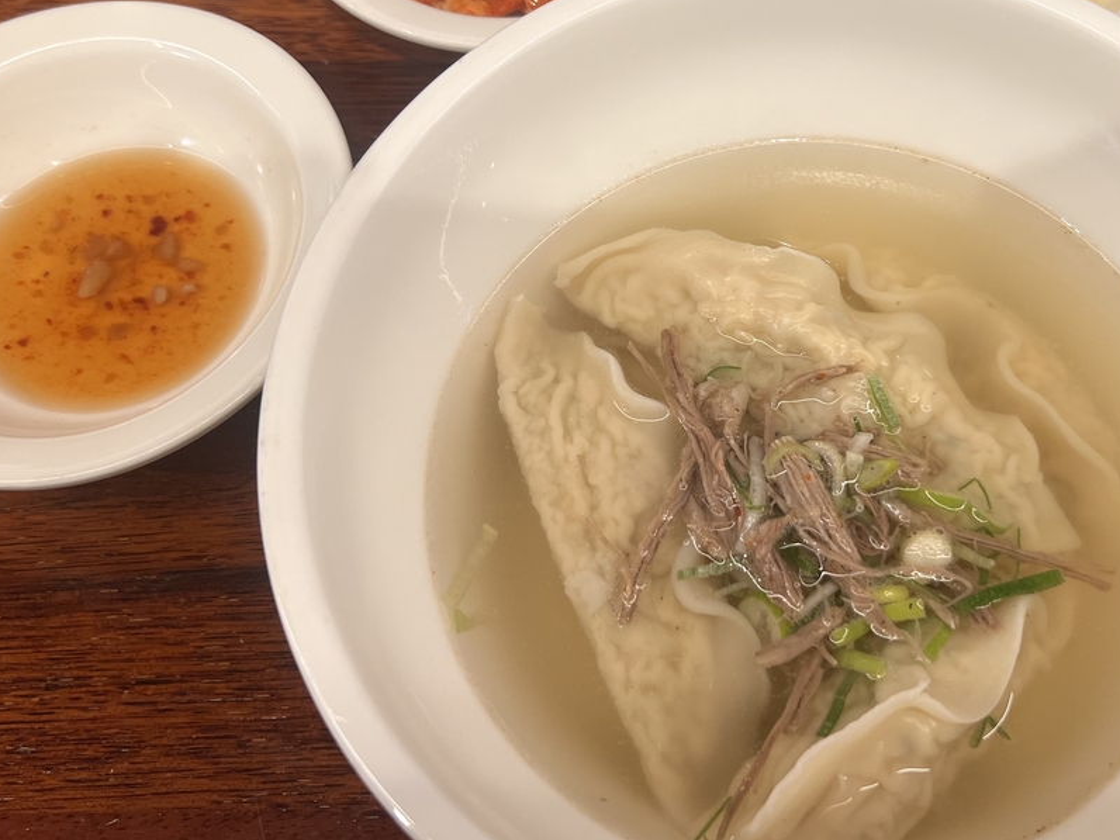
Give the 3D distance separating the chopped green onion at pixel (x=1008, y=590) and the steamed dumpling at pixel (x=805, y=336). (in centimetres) Around 5.5 centimetres, point to point.
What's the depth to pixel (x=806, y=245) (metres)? Approximately 0.238 metres.
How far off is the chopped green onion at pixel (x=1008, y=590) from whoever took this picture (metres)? About 0.201 metres from the camera.
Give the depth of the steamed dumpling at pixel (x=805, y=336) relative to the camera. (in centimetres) Approximately 21.9 centimetres.
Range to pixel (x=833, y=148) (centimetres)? About 22.7 centimetres.
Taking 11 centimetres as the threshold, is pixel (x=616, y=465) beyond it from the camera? yep
